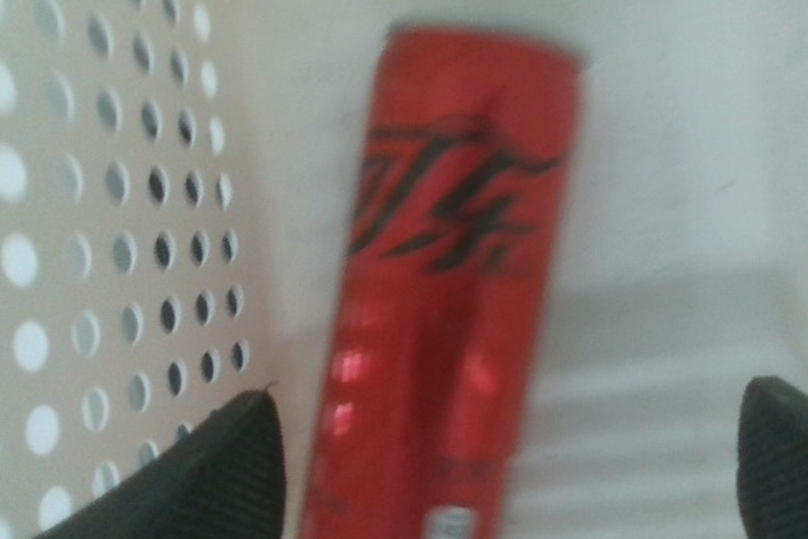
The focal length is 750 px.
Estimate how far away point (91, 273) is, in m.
0.152
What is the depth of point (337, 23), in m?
0.228
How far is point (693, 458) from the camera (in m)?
0.215
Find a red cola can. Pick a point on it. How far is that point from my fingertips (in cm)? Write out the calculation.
Where the fingertips would meet: pixel (515, 434), depth ~ 11.9 cm
Red cola can: pixel (471, 131), depth ~ 17.3 cm
Ahead = object depth - fingertip depth = 17.3 - 11.9 = 5.4 cm
Right of the fingertips ~ -0.9 cm
Down from the fingertips ~ -5.7 cm
Straight-line distance = sqrt(ahead**2 + right**2 + down**2) = sqrt(5.4**2 + (-0.9)**2 + (-5.7)**2) = 7.9 cm
